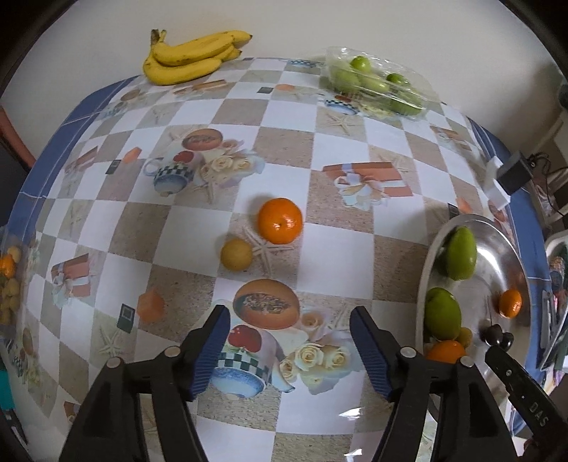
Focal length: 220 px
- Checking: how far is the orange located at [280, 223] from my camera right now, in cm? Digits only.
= 16.2
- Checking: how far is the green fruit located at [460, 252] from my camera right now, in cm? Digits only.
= 15.9
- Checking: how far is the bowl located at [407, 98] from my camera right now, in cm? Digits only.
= 23.3
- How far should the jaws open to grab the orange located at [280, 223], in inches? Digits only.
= 1.3
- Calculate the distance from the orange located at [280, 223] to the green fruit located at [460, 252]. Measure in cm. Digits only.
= 17.0
